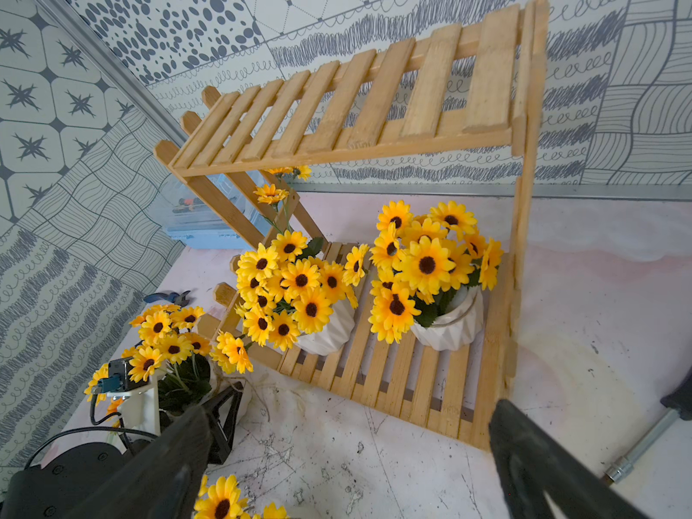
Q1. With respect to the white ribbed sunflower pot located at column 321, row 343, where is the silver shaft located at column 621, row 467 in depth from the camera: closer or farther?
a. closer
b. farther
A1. a

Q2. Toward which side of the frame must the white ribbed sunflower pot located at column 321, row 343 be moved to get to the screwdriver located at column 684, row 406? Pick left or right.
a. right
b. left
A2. a

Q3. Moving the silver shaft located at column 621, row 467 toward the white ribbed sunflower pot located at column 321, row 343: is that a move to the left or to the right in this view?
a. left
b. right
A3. a

